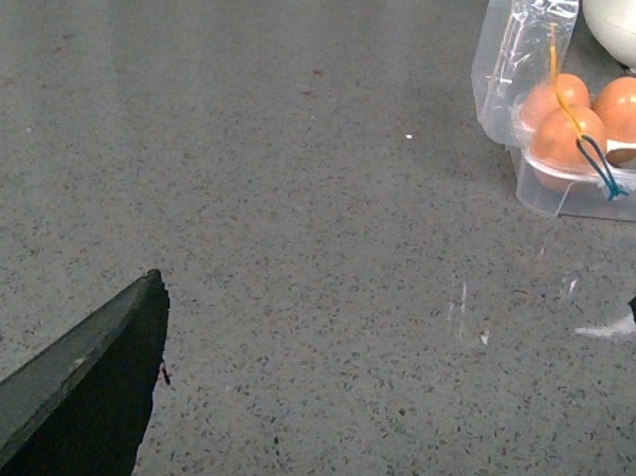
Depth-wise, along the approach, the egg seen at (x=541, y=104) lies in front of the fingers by 23.7 cm.
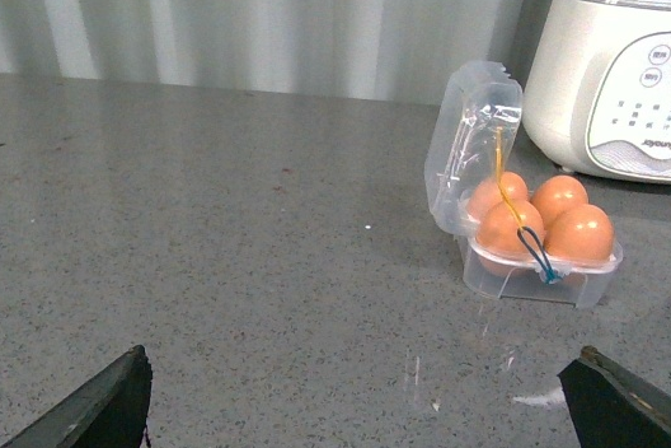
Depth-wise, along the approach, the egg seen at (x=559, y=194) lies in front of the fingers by 25.6 cm.
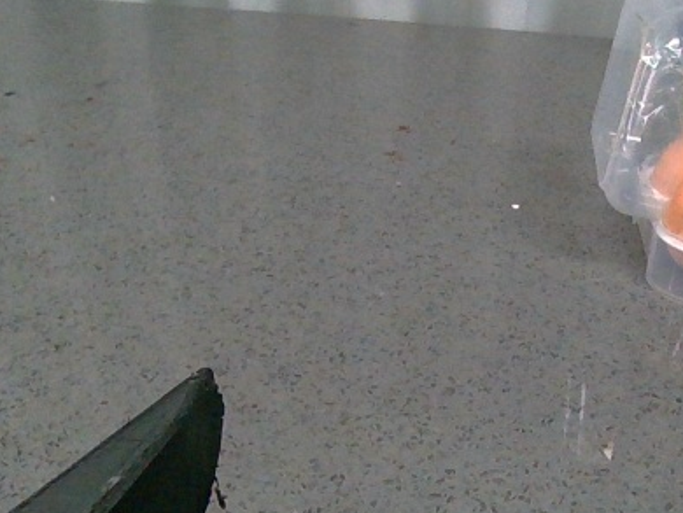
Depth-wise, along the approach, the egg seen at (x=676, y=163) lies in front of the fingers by 23.6 cm.
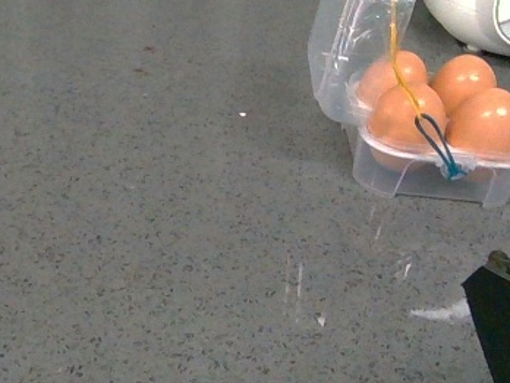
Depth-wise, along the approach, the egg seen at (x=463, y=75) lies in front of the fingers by 25.7 cm.
